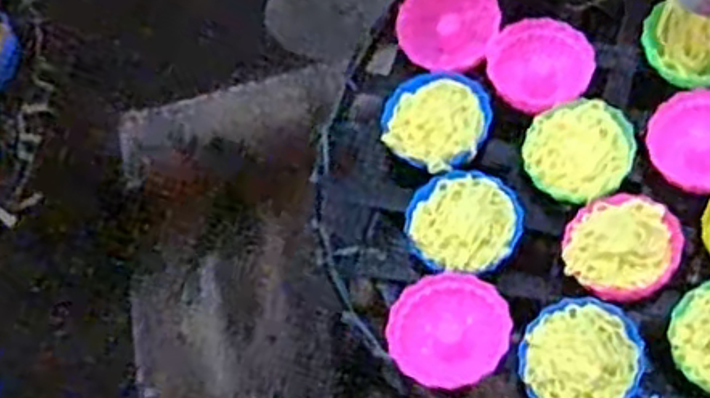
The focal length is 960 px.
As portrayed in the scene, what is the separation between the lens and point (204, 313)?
2.608 ft

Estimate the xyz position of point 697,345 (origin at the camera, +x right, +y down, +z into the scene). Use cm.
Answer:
(16.7, 7.2, 44.7)

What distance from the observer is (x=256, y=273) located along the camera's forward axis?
31.72 inches

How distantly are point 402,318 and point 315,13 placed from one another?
1.355ft

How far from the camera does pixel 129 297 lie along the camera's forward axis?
2.627 ft

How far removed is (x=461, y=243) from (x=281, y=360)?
305 mm

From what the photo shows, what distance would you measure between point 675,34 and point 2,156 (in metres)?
0.387

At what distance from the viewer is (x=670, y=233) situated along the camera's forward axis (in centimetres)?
48.0

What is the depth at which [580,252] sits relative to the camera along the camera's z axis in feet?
1.608

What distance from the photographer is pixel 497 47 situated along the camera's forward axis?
57.4 centimetres

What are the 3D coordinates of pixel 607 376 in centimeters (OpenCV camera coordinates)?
(12.4, 8.7, 45.4)

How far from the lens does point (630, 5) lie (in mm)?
577

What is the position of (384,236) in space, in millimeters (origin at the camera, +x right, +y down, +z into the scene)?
(18, 22, 556)

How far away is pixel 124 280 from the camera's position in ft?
2.648

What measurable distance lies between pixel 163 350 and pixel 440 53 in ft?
1.128

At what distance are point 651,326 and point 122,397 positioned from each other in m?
0.441

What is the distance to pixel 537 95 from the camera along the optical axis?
1.857 ft
